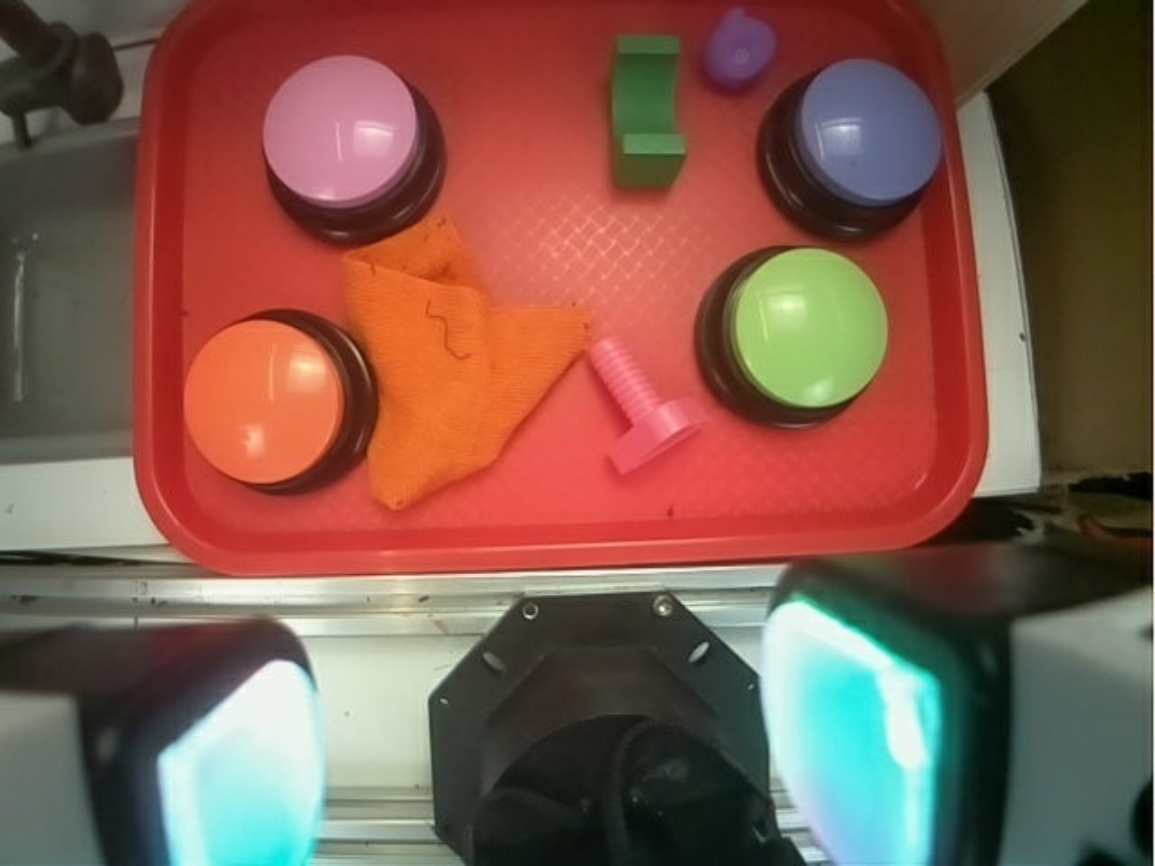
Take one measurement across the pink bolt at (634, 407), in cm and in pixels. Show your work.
Physical size: about 6.0 cm
Edge pixels: (592, 343), (664, 451)
Size in pixels = sqrt((664 - 592)^2 + (451 - 343)^2) = 130 px
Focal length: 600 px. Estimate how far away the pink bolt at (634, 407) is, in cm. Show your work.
Distance = focal length * physical size / size in pixels = 600 * 6.0 / 130 = 27.7 cm
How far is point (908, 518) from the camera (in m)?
0.278
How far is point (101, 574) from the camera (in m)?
0.282
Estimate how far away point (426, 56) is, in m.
0.290
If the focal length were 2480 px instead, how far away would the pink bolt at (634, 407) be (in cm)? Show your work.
Distance = focal length * physical size / size in pixels = 2480 * 6.0 / 130 = 114.5 cm
